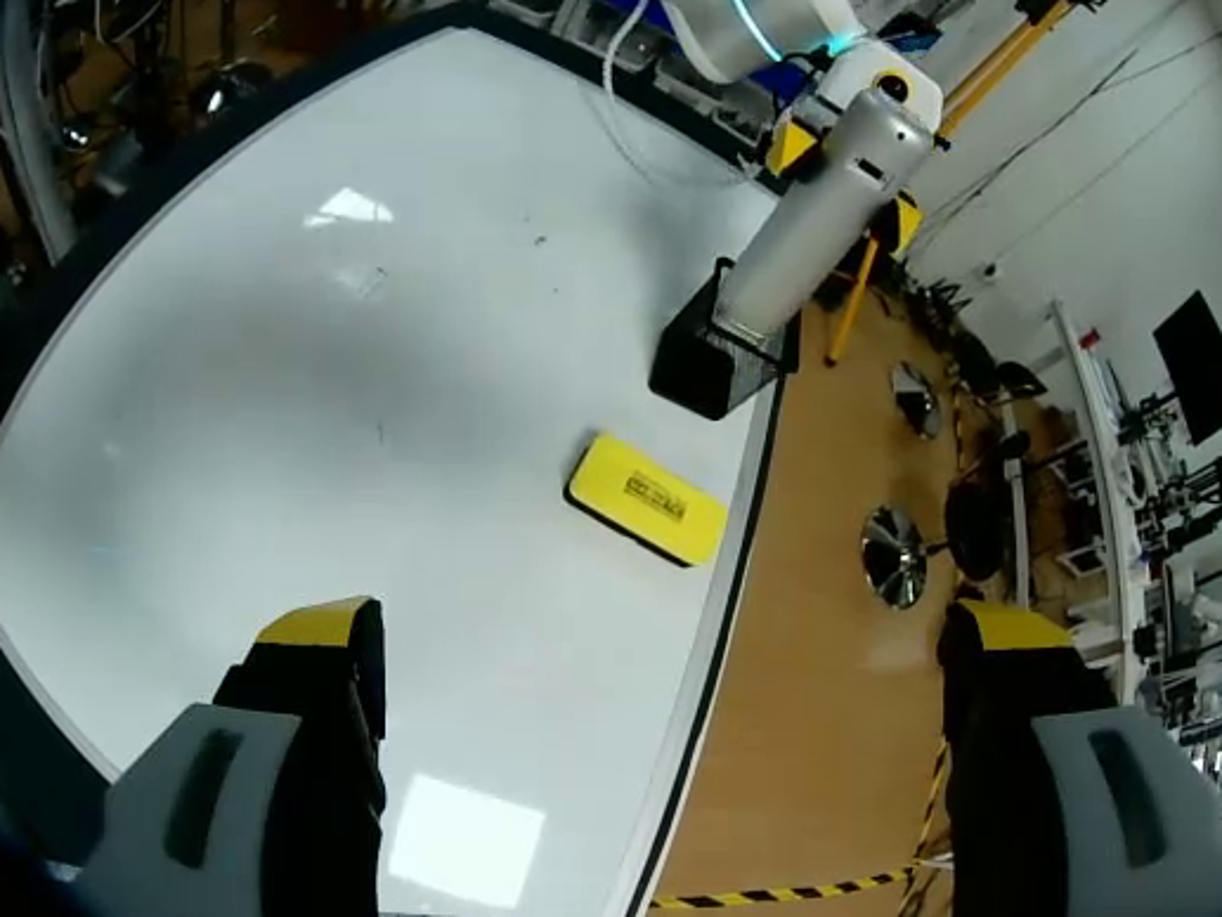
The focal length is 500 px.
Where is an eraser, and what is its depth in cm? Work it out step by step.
Pixel: (648, 497)
Endpoints: (577, 460), (720, 544)
Size in the image = √((720 − 577)² + (544 − 460)²) = 166 px
True size ≈ 11.7 cm
Distance = focal length × true size / size in the image = 500 × 11.7 / 166 = 35.2 cm
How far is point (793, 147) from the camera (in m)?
0.233
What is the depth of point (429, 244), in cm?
36.6
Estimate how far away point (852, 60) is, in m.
0.265
